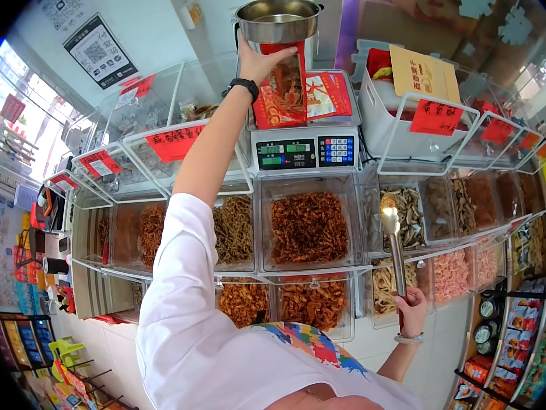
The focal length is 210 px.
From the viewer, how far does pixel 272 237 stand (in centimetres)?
68.1

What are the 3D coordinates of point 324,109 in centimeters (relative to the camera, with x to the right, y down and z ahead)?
(14.6, -27.7, 55.6)

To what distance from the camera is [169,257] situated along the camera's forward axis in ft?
0.77

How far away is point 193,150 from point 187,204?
8.6cm

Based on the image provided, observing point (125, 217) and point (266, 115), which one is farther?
point (125, 217)

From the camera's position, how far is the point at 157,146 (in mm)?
424

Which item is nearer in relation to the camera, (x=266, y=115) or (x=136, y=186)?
(x=266, y=115)

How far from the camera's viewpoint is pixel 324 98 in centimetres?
56.8

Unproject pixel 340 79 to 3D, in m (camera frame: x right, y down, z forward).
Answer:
(0.214, -0.405, 0.567)

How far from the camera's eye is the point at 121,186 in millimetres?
717

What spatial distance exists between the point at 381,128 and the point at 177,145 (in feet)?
1.72

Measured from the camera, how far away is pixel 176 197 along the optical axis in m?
0.28

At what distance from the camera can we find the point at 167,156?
46.1 centimetres

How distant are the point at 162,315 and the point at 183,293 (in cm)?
3.8

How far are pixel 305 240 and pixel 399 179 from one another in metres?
0.46

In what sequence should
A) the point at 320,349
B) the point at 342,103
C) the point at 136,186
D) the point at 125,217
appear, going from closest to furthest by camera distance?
the point at 320,349 → the point at 342,103 → the point at 136,186 → the point at 125,217

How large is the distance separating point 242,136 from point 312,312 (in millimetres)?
682

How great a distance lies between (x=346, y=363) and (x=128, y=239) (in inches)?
34.71

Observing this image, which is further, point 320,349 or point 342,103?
point 342,103

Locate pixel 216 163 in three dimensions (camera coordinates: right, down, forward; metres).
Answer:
(-0.087, -0.064, 0.315)

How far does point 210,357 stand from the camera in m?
0.17

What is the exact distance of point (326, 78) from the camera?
1.881ft

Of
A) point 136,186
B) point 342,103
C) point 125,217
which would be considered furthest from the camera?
point 125,217
